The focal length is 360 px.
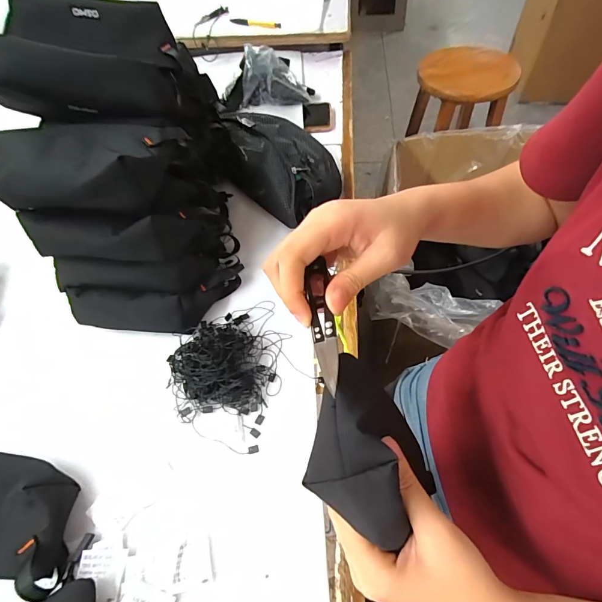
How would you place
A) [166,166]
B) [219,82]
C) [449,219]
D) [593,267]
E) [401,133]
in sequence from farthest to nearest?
[401,133], [219,82], [166,166], [449,219], [593,267]

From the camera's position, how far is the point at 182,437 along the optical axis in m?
0.380

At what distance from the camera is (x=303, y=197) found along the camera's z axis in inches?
20.45

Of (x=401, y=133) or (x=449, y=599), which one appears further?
(x=401, y=133)

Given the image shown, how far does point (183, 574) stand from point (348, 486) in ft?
0.770

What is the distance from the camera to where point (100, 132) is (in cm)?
40.1

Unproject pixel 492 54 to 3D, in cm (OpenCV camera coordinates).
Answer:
(58.7, -74.7, 111.3)

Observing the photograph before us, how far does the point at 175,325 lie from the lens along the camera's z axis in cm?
44.3

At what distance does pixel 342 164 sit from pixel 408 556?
0.570 meters

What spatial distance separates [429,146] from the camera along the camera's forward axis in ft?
3.047

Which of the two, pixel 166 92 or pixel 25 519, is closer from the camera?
pixel 25 519

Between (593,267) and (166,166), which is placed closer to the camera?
(593,267)

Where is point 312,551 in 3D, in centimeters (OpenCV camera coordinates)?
(1.1, 22.8, 31.2)

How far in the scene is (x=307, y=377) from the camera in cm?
40.6

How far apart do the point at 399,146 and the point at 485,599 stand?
3.155ft

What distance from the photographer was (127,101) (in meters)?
0.413

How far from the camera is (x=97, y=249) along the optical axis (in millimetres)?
408

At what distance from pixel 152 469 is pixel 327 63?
86.4 centimetres

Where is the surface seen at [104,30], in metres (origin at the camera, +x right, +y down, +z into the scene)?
(-0.233, -0.320, 0.467)

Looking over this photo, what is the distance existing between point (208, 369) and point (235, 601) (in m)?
0.212

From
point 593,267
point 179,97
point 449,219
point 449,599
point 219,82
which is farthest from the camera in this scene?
point 219,82

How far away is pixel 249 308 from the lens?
46.7cm

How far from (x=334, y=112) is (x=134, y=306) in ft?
1.715
